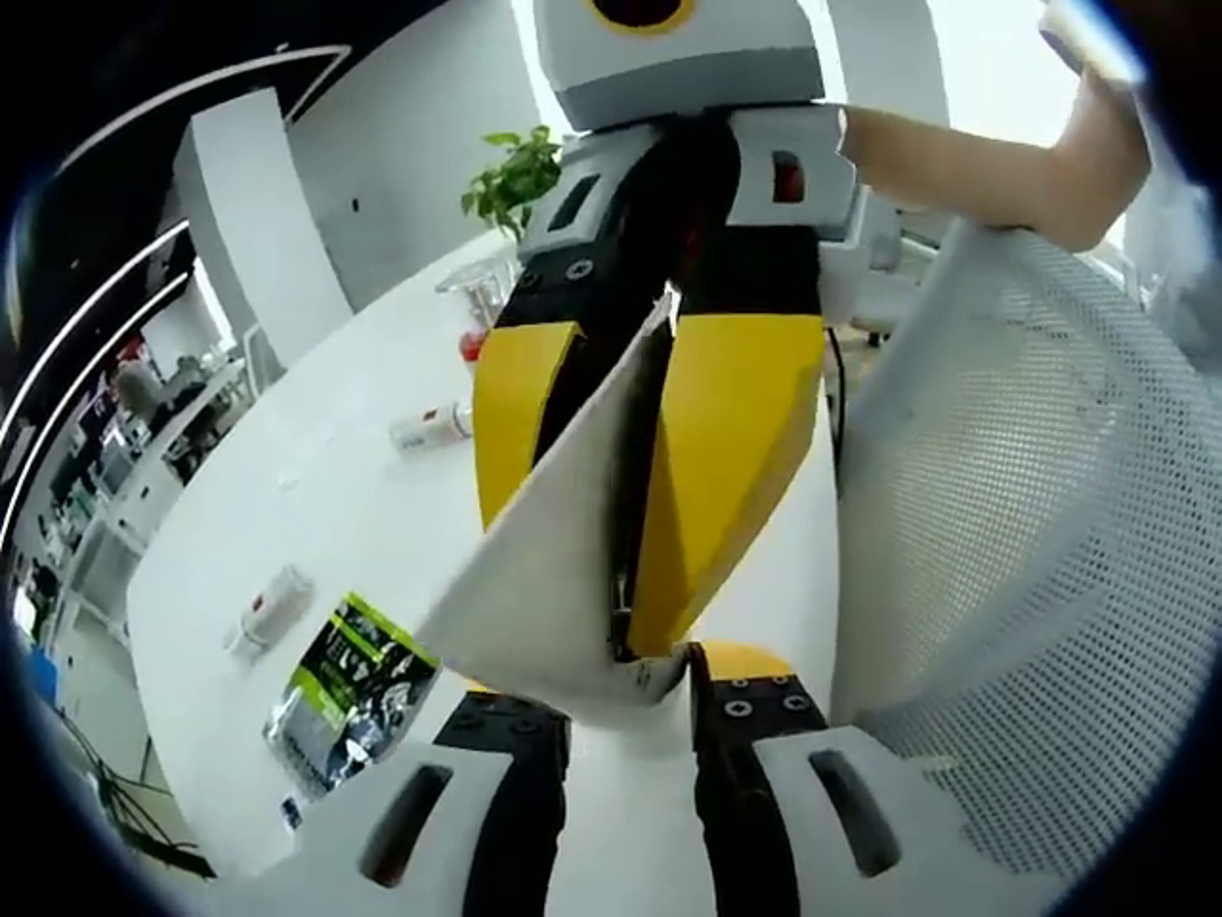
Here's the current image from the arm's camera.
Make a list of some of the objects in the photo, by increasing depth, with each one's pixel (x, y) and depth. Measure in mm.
- white plastic bottle: [442, 426]; 358 mm
- green potted plant: [505, 195]; 826 mm

